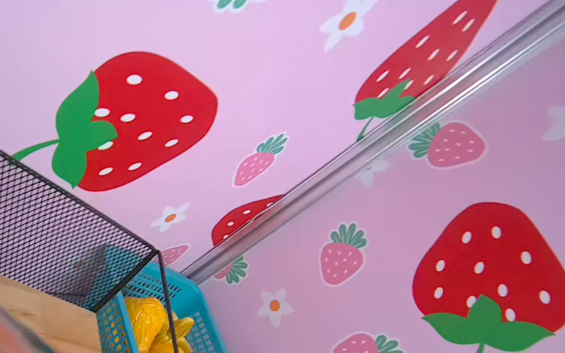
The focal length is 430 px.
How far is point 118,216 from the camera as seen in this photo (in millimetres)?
526

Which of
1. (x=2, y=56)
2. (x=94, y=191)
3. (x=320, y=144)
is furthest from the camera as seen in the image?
(x=320, y=144)

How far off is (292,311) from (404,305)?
0.16 meters

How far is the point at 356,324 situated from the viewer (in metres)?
0.71

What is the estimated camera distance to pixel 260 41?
1.481 ft

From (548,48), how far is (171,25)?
571 millimetres

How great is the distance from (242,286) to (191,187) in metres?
0.27

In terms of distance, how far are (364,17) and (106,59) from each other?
0.929 ft

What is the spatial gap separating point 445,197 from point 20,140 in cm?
59.7

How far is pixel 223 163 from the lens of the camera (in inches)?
22.96

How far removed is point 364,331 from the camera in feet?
2.31

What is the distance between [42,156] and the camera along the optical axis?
1.222 ft

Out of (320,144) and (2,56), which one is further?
(320,144)

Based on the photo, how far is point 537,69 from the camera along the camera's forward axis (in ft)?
2.45

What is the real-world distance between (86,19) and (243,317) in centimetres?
57.3

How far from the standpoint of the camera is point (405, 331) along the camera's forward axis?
0.69m

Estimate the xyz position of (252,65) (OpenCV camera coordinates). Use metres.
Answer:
(-0.036, -0.102, 0.470)

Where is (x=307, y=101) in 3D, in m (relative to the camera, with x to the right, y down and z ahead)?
(0.022, -0.082, 0.586)

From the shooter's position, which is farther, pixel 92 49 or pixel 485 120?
pixel 485 120

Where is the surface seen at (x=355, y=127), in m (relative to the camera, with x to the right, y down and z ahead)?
(0.094, -0.061, 0.717)

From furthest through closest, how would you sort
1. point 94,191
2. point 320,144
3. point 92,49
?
point 320,144 → point 94,191 → point 92,49

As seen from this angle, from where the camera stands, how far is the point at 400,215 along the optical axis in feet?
2.43

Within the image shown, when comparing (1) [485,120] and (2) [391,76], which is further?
(1) [485,120]
